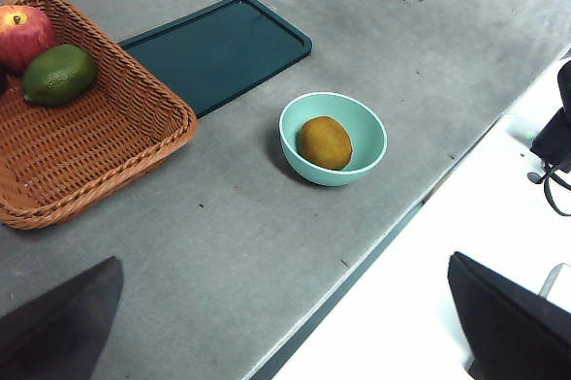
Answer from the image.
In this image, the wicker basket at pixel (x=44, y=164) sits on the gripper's left.
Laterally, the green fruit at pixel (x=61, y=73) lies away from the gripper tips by 0.238 m left.
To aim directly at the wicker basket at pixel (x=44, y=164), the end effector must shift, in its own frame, down.
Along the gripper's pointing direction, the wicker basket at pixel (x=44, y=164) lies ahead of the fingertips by 0.311 m.
